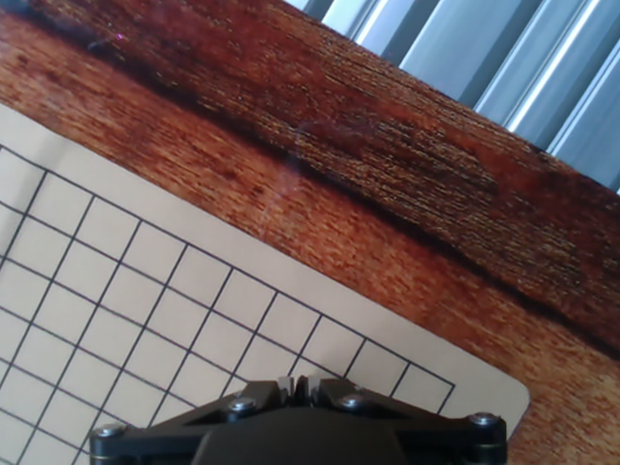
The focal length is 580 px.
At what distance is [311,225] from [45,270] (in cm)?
12.5

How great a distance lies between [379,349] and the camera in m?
0.277

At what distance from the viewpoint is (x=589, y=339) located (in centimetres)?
27.6

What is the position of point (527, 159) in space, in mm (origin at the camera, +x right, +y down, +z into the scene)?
(99, -33, 266)

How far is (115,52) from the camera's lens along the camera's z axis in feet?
0.854

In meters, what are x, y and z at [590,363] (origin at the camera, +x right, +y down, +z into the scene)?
(0.133, 0.062, 0.278)

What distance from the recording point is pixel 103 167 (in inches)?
10.47

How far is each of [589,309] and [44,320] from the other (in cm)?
25.5

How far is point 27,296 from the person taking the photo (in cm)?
27.3

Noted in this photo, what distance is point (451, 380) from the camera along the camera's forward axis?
0.278 metres

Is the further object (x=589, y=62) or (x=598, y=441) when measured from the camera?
(x=598, y=441)

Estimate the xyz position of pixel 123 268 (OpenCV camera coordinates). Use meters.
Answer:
(-0.087, 0.016, 0.272)

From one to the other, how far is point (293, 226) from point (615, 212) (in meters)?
0.148

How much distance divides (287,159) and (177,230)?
0.060 meters

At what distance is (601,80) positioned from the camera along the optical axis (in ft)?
0.864

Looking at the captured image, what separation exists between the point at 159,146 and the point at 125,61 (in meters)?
0.040

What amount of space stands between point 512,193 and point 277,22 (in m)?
0.131

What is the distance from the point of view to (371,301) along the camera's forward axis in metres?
0.274

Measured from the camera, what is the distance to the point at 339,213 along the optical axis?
0.269 m
